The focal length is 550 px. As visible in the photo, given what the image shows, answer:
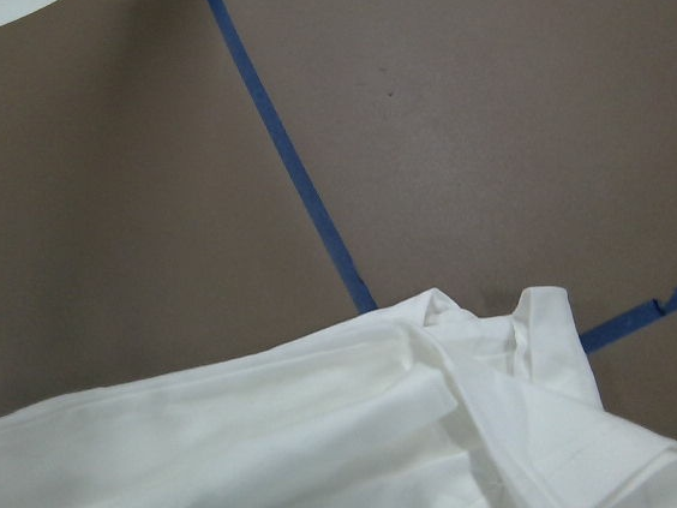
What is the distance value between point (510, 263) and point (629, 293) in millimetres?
58

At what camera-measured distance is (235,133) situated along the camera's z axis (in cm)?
35.0

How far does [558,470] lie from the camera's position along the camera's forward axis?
0.233m

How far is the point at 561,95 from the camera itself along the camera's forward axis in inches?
12.76

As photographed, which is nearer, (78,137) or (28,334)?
(28,334)

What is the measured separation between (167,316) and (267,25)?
0.214 m

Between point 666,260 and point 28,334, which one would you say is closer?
point 666,260

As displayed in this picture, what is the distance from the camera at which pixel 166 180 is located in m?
0.342

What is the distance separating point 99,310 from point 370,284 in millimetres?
151

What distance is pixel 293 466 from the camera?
0.247 m

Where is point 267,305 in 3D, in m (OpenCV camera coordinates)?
(-0.038, 0.027, 0.296)

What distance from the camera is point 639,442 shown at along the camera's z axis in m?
0.232

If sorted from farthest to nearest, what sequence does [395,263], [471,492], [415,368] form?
[395,263], [415,368], [471,492]

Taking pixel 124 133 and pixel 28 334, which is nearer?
pixel 28 334

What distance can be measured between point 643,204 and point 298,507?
228 millimetres

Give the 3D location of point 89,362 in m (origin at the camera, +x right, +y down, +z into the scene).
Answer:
(-0.132, 0.057, 0.298)

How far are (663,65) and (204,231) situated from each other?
0.939 feet

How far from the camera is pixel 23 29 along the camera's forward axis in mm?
425

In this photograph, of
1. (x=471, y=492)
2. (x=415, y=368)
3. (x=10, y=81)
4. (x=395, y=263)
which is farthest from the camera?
(x=10, y=81)

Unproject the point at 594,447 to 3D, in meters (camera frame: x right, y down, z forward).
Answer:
(0.110, 0.083, 0.234)

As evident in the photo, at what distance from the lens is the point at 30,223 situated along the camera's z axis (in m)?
0.344

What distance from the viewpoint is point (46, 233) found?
33.9 centimetres

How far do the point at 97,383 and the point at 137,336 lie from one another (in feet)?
0.099
